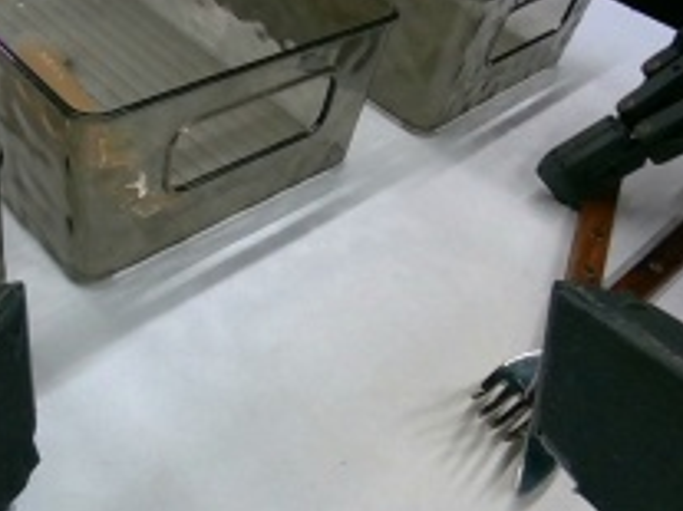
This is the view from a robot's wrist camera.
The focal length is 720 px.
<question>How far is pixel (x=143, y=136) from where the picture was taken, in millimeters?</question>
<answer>222</answer>
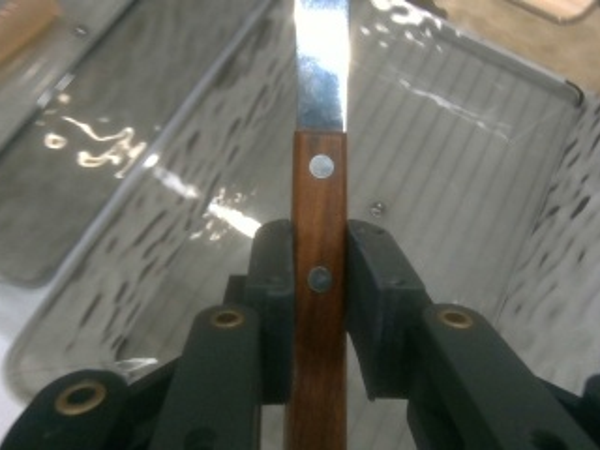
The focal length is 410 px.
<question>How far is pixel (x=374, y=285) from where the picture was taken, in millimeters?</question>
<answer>71</answer>
